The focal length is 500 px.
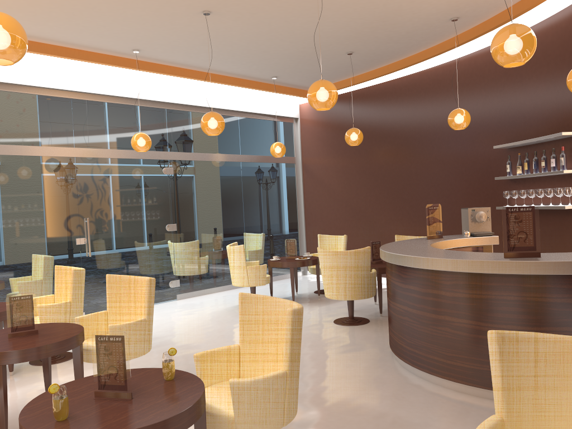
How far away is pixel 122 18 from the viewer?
611cm

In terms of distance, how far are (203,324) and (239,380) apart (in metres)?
4.34

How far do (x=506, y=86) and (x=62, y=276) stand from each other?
21.3 ft

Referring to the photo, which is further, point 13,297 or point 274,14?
point 274,14

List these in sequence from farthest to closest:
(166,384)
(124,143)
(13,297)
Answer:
(124,143) > (13,297) > (166,384)

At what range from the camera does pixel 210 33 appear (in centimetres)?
679

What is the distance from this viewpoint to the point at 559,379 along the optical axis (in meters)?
2.07

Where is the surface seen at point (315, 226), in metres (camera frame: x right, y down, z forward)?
(0.65, 0.26, 10.81)

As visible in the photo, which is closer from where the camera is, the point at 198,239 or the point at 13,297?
the point at 13,297

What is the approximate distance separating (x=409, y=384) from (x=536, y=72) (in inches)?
183

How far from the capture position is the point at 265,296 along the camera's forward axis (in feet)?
10.9

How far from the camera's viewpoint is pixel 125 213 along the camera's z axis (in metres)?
8.17

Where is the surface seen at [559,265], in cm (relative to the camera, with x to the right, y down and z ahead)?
(194, 36, 351)

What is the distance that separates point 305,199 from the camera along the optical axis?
11.0 metres

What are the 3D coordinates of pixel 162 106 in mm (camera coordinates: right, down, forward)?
(-2161, -1897, 8693)

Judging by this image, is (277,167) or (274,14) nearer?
(274,14)

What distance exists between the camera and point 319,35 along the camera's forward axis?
7.11 m

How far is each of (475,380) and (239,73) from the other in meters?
6.74

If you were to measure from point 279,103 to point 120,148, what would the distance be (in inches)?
148

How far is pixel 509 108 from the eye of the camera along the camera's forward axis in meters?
7.07

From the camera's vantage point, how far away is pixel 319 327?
6389 millimetres

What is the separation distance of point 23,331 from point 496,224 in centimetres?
636

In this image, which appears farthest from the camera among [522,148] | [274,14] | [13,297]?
[522,148]
